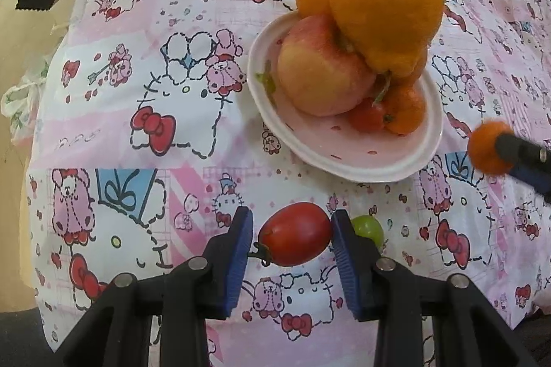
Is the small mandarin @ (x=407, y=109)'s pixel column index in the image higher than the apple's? Yes
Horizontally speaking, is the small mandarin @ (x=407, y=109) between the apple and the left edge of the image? No
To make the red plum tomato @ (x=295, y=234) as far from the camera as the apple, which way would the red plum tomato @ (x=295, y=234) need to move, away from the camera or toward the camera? Away from the camera
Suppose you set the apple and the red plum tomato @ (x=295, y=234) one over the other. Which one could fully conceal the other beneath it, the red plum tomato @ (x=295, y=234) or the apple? The apple
